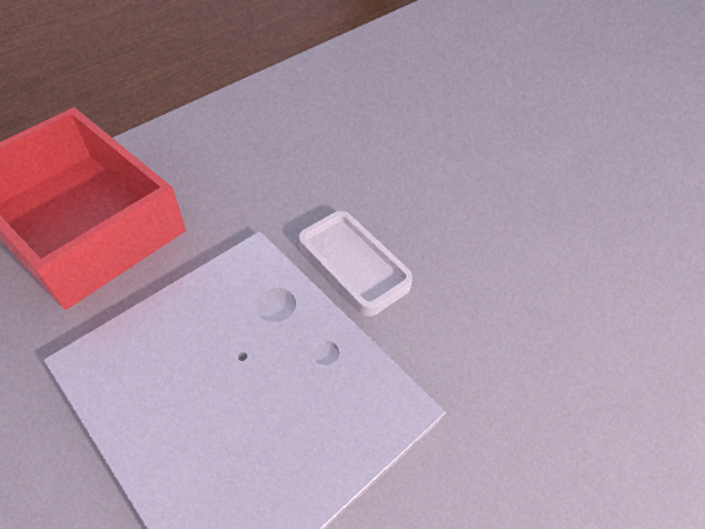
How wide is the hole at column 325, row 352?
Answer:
0.02 m
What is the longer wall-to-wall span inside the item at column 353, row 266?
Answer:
0.08 m
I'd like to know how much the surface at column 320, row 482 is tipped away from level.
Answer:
0 deg
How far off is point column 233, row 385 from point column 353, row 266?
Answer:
0.13 m
